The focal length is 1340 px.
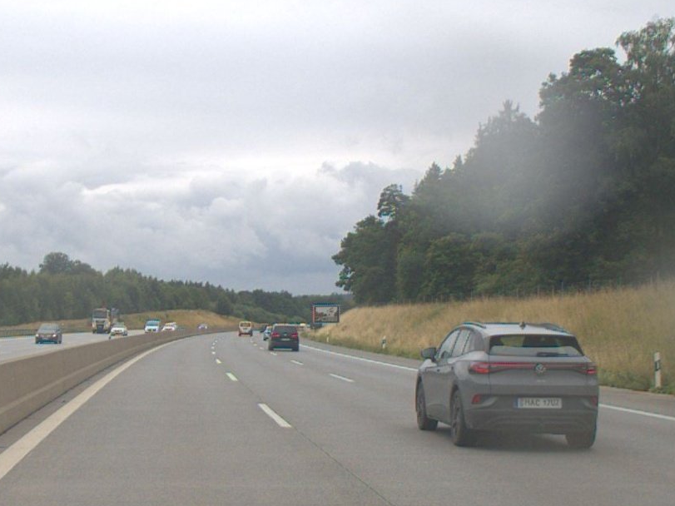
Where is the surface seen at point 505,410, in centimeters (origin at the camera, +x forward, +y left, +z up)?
(1617, -198, -179)

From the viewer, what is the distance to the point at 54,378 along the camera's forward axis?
88.6 ft

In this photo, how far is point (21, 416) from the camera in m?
20.2

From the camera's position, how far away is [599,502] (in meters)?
12.3

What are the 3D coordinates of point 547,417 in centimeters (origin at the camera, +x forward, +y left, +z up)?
(1600, -244, -184)

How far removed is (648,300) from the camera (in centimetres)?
5832

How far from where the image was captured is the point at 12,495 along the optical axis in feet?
38.2

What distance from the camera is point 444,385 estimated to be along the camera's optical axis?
19550 mm

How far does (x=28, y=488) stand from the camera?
39.9 feet

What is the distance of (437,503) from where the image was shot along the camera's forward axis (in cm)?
1181

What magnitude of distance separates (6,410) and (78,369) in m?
15.2

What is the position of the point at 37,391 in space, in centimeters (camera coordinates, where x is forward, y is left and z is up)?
(2339, 531, -233)

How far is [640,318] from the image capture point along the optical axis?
2220 inches
